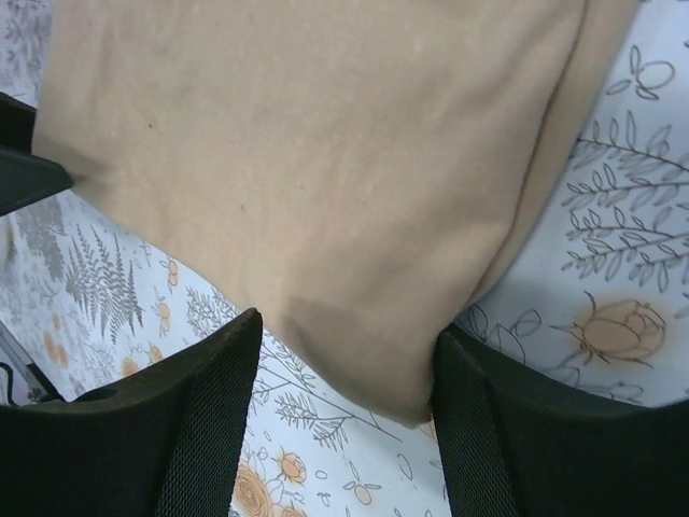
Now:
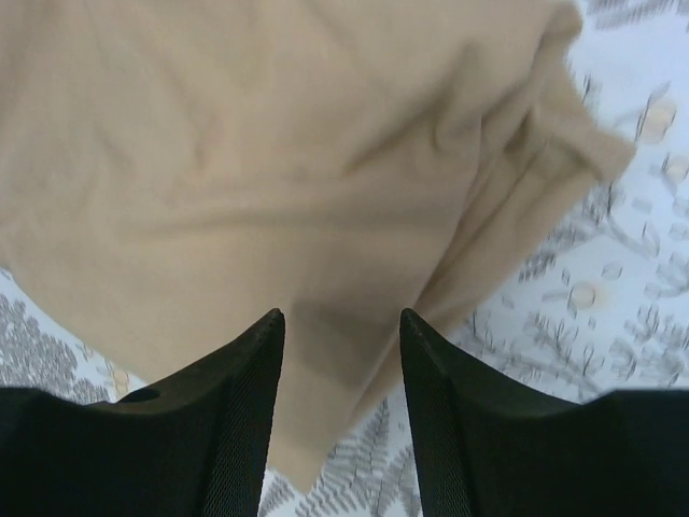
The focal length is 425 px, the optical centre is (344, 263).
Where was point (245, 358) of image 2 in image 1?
on the gripper
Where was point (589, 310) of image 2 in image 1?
out of view
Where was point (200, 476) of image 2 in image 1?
on the gripper
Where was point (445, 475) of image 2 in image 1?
on the gripper
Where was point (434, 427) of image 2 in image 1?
on the gripper
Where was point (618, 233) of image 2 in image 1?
out of view
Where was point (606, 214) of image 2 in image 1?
out of view
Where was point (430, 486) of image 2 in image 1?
on the gripper
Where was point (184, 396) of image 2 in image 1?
on the gripper
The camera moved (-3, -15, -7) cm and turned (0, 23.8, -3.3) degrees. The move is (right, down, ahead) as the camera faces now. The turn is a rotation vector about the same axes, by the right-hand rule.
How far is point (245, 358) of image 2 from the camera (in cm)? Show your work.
Match in image 1: it moves with the camera, so can't triangulate
Estimated depth ~ 9.6 cm
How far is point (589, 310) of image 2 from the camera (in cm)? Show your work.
Match in image 1: out of view, so can't triangulate
Estimated depth ~ 16.5 cm
